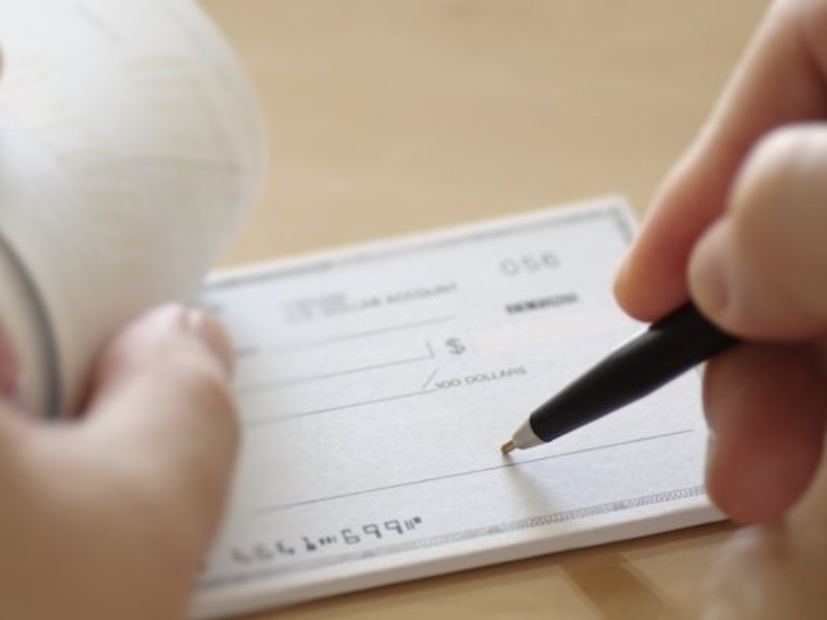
Input: How far away from the viewer does the white paper near (437, 412) sit (centimetres)? Number only.
Output: 36
Input: How wide does the hand have to open to take the pen near (623, 375) (centimetres)? Number only.
Output: 1
